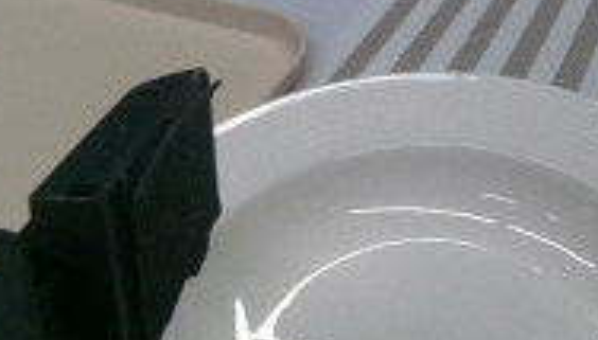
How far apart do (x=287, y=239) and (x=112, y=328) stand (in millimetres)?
147

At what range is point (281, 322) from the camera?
0.688 ft

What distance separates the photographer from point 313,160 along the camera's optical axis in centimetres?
22.8

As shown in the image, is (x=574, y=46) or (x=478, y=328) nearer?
(x=478, y=328)

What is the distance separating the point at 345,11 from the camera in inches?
13.43

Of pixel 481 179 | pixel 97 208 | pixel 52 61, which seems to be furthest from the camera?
pixel 52 61

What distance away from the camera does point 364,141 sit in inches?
9.10

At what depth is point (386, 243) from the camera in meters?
0.222

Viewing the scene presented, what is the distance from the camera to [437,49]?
12.08 inches

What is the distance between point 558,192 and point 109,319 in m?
0.167

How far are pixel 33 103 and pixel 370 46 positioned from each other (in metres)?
0.153

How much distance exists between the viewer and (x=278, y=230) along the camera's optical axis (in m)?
0.222

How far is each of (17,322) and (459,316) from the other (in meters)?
0.162

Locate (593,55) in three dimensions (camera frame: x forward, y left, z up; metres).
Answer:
(0.286, -0.128, 0.049)

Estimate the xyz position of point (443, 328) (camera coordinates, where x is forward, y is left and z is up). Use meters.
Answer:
(0.202, -0.042, -0.046)

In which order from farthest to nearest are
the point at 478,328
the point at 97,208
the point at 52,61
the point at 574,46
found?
1. the point at 52,61
2. the point at 574,46
3. the point at 478,328
4. the point at 97,208

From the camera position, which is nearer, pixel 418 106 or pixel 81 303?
pixel 81 303

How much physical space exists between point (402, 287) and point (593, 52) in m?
0.151

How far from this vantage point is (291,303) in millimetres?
213

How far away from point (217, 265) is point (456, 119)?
0.090 metres

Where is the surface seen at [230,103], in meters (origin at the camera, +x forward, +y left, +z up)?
(0.298, 0.028, 0.029)

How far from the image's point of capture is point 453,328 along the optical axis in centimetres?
20.1

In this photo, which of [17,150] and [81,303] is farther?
[17,150]
